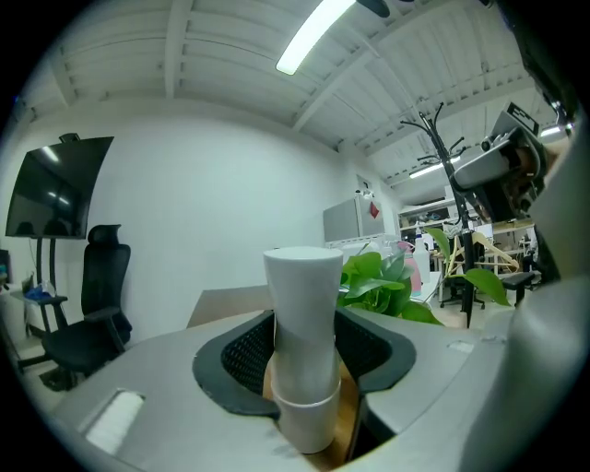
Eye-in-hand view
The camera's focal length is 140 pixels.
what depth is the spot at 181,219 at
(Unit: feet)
2.9
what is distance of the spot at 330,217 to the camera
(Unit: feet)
5.1
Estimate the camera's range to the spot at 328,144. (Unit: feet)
7.0
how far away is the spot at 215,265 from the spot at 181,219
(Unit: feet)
1.5
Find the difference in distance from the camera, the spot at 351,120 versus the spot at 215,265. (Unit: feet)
2.0
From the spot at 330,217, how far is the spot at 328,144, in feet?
5.0
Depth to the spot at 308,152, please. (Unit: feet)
5.6
